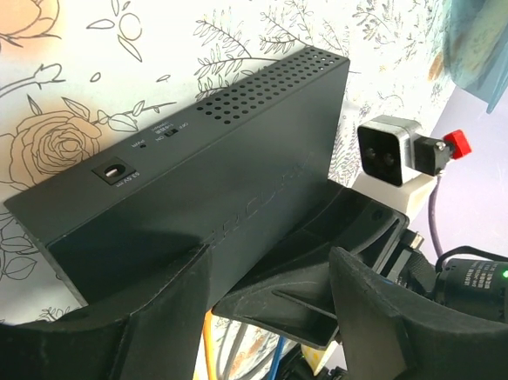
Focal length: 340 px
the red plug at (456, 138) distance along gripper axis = 4 in
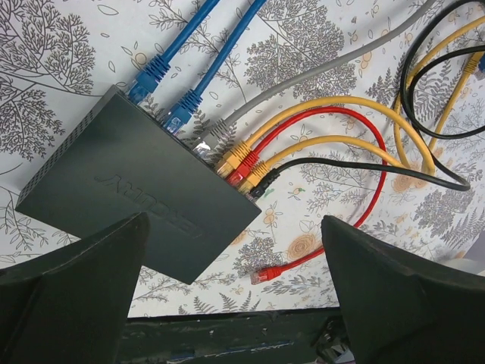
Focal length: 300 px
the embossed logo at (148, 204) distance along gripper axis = 2 in
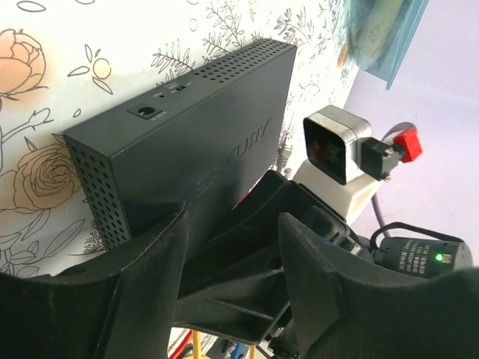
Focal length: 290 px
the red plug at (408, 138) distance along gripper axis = 2 in
